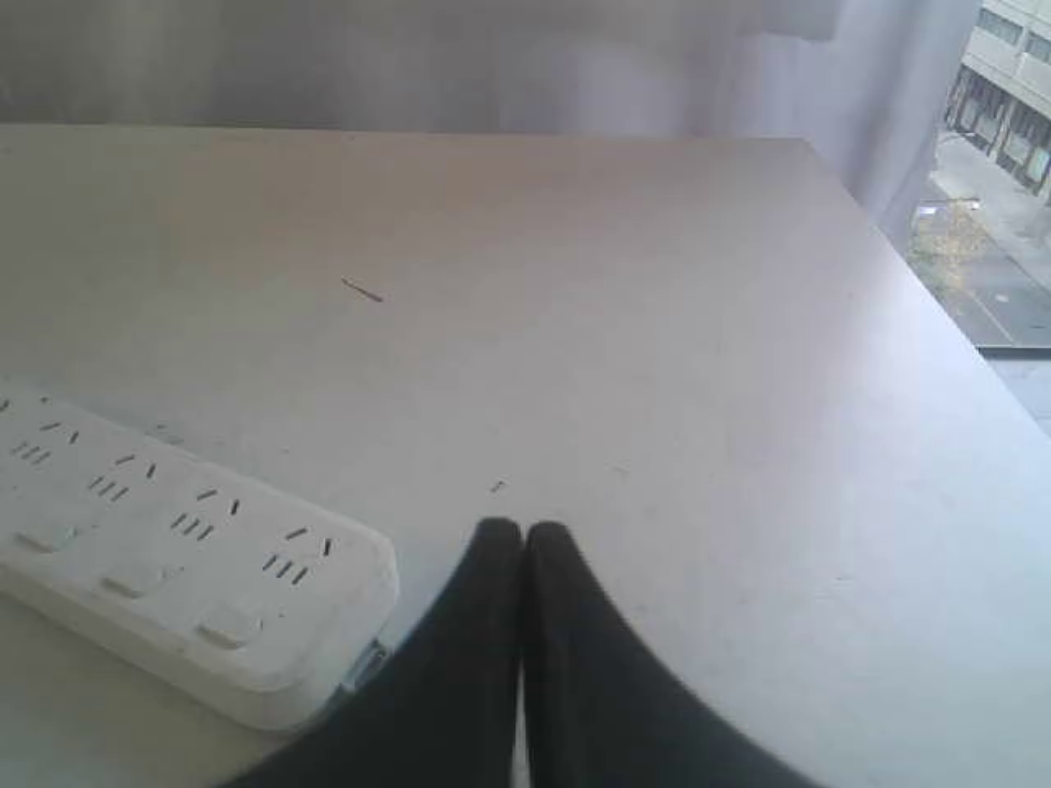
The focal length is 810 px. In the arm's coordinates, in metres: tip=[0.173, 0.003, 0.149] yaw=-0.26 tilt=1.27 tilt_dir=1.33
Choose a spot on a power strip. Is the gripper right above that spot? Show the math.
Power strip: pixel (235, 590)
Going straight down, the gripper lands: below the image
Offset right in the image ≈ -0.084 m
Offset up in the image ≈ 0.072 m
Image right, in the arm's axes = (cos(yaw), sin(yaw)) = (cos(-0.26), sin(-0.26)) = (0.966, -0.257)
Image up, in the arm's axes = (-sin(yaw), cos(yaw)) = (0.257, 0.966)
Move = offset right × image right + offset up × image up = -0.084 × (0.966, -0.257) + 0.072 × (0.257, 0.966) = (-0.063, 0.091) m
Target = tip + move = (0.173, 0.003) + (-0.063, 0.091) = (0.110, 0.094) m
Distance to move = √((-0.063)² + 0.091²) = 0.111 m
Lined up (within 0.02 m)? 0.111 ≥ 0.02, so no
